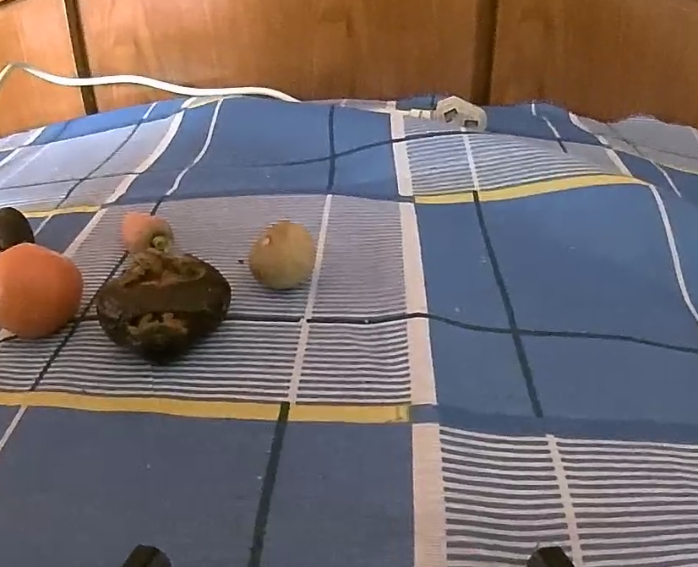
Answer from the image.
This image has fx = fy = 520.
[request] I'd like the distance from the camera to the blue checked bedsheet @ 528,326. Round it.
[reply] It's roughly 7 inches from the lens.
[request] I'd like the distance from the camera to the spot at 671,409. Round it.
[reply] It's roughly 6 inches from the lens.
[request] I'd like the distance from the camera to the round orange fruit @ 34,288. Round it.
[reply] It's roughly 7 inches from the lens.
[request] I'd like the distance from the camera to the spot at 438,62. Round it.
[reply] It's roughly 18 inches from the lens.
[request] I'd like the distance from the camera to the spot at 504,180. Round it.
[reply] It's roughly 11 inches from the lens.
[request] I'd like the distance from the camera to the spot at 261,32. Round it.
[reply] It's roughly 17 inches from the lens.
